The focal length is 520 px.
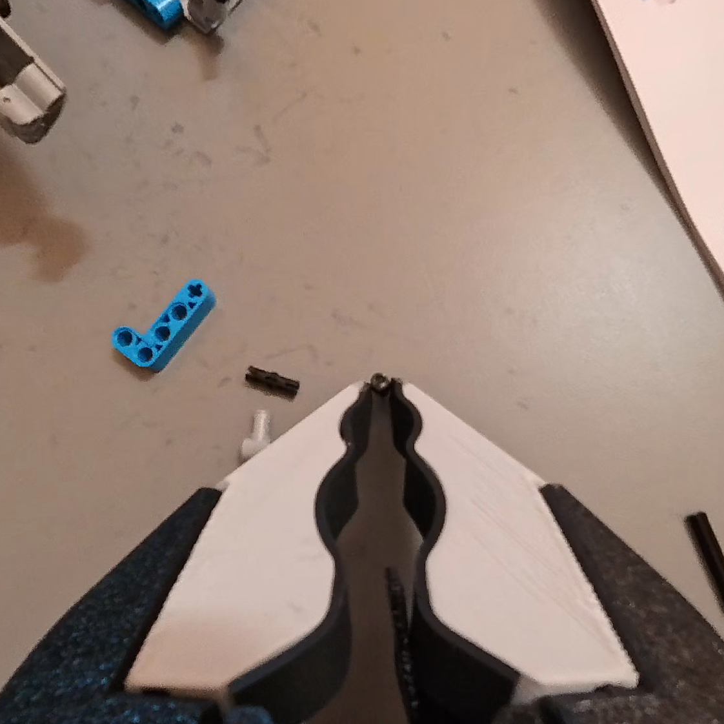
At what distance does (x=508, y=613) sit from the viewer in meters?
0.066

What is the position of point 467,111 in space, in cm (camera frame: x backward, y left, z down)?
(-18.0, -3.5, -7.7)

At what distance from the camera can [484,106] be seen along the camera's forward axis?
0.590ft

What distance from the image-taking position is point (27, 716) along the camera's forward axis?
2.22 inches

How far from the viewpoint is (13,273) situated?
17.8 centimetres

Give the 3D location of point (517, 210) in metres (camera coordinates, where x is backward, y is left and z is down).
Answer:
(-0.170, -0.050, -0.045)

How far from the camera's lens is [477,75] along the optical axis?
0.182 metres

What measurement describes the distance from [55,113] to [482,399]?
0.133m

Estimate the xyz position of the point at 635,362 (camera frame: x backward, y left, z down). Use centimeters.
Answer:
(-15.6, -8.4, 0.2)

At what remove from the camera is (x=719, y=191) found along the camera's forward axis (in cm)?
16.3

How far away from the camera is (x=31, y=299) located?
175 millimetres

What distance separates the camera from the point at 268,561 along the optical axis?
7.7cm

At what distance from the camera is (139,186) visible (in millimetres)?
182
